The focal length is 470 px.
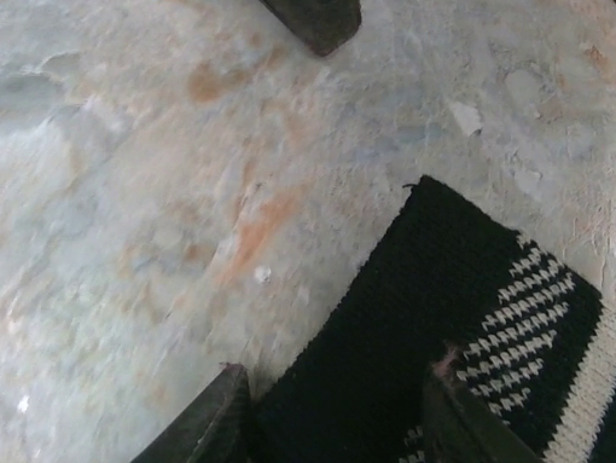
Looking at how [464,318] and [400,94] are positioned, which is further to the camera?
[400,94]

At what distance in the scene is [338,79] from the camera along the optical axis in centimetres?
13.1

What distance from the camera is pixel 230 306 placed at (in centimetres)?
10.8

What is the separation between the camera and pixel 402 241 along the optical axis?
4.18 inches

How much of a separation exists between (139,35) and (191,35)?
0.045 ft

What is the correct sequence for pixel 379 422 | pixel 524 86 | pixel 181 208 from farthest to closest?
1. pixel 524 86
2. pixel 181 208
3. pixel 379 422

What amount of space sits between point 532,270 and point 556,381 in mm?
24

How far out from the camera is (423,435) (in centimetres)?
9.5

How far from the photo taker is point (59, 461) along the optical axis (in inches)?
3.72

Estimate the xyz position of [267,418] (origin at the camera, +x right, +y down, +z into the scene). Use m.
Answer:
(-0.008, 0.036, 0.093)

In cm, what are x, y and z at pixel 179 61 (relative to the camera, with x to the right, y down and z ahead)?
(-3.4, -4.6, 12.6)

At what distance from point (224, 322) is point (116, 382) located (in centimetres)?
2.5

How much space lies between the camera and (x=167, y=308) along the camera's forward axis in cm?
10.6

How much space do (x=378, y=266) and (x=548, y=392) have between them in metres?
0.044

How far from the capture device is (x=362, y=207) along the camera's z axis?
120 millimetres

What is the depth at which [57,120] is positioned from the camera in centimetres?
11.6

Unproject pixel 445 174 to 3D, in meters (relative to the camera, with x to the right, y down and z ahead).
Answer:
(0.037, -0.015, 0.126)

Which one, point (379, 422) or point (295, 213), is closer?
point (379, 422)

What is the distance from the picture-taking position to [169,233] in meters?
0.111

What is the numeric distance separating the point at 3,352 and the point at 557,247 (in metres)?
0.133

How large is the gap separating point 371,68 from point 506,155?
0.046 meters

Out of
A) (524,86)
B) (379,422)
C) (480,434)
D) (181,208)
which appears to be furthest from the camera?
(524,86)

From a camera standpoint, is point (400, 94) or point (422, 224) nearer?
point (422, 224)
